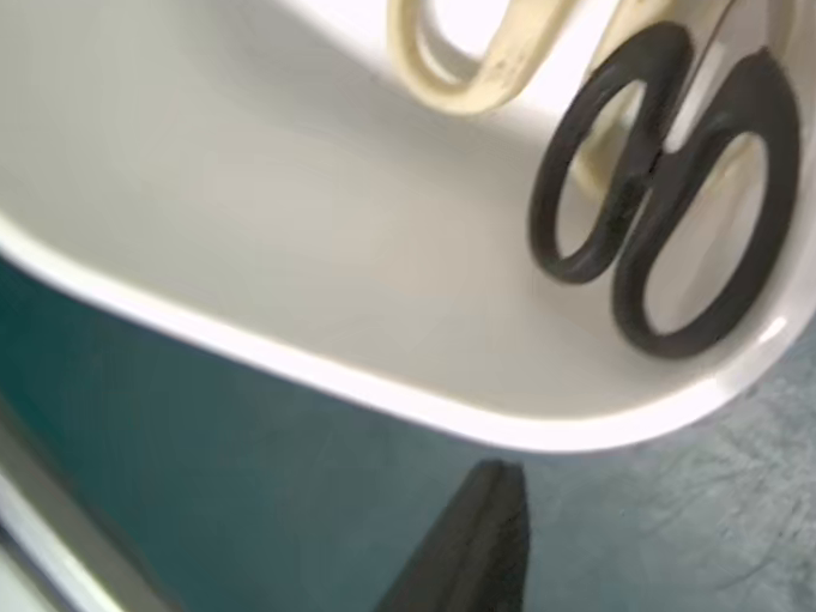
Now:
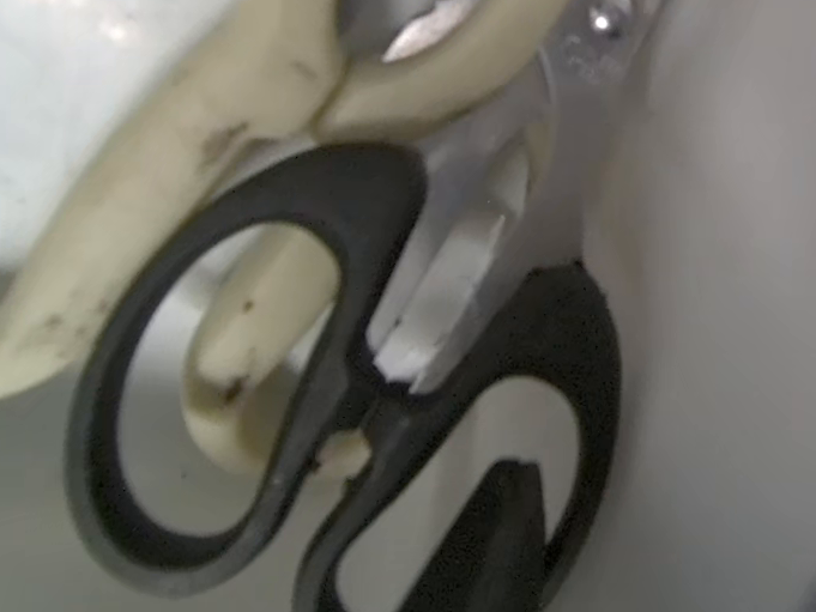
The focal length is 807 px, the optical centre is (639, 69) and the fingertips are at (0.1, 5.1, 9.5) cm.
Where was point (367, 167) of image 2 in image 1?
[660, 37]
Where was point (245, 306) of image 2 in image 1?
[606, 105]
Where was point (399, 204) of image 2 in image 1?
[675, 50]
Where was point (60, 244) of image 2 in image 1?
[505, 24]
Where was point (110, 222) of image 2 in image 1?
[524, 9]
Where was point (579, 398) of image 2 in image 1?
[770, 144]
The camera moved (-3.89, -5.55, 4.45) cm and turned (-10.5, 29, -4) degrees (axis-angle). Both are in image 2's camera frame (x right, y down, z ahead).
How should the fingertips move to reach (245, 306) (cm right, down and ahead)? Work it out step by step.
Same point in image 1: (606, 105)
Lens distortion: small
Without the rotation = (606, 105) rotated by (10.5, -29, 4) degrees = (147, -73)
Shift in y = -73 − 306 = -379 px
Pixels from centre = -73 − 69 = -142 px
Depth = (focal length × move down − pixels from centre × move ahead) ÷ shift = (807 × (-5.55) − (-142) × 4.45) ÷ (-379) = (-4478.85 − (-631.9)) ÷ (-379) = -3846.95 ÷ (-379) = 10.2 cm
Right of the camera ≈ -5.0 cm
Down from the camera ≈ 2.8 cm
Offset = (right, down, depth) − fingertips = (-5.0, 2.8, 10.2) − (0.1, 5.1, 9.5) = (-5.1, -2.3, 0.7) cm
Between the fingers? no
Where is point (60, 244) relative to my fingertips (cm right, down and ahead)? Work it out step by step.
Same point in image 1: (505, 24)
Lens distortion: small
Without the rotation = (505, 24) rotated by (10.5, -29, 4) degrees = (-6, -193)
Shift in y = -193 − 244 = -437 px
Pixels from centre = -193 − 69 = -262 px
Depth = (focal length × move down − pixels from centre × move ahead) ÷ shift = (807 × (-5.55) − (-262) × 4.45) ÷ (-437) = (-4478.85 − (-1165.9)) ÷ (-437) = -3312.95 ÷ (-437) = 7.6 cm
Right of the camera ≈ -5.5 cm
Down from the camera ≈ 1.5 cm
Offset = (right, down, depth) − fingertips = (-5.5, 1.5, 7.6) − (0.1, 5.1, 9.5) = (-5.6, -3.6, -1.9) cm
Between the fingers? no
